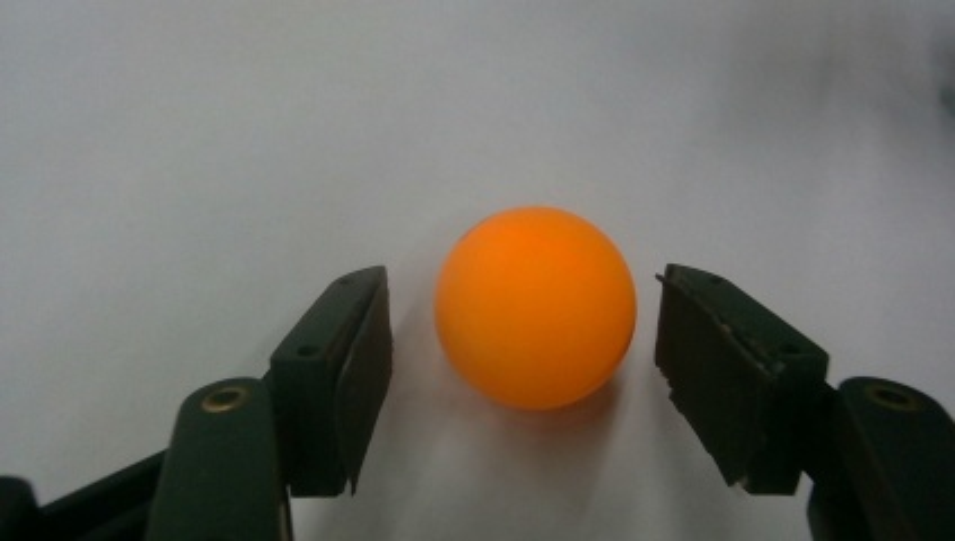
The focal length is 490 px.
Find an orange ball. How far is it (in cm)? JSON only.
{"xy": [537, 307], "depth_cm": 8.4}
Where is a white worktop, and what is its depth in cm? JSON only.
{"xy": [226, 136], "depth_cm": 14.7}
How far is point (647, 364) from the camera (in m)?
0.120
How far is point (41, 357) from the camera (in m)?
0.105
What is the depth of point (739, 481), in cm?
7.2
